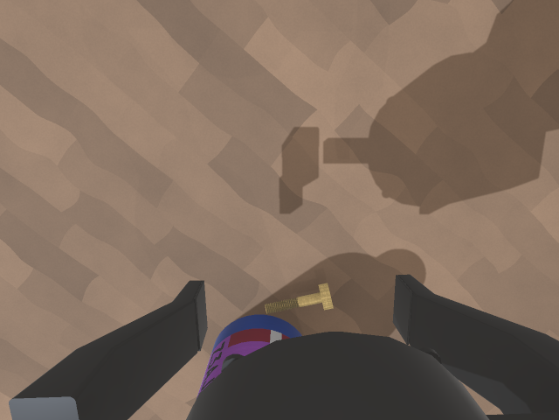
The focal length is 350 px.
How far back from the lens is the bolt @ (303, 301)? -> 7.8 in
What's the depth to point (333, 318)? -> 8.3 in
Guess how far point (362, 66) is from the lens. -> 7.0 in
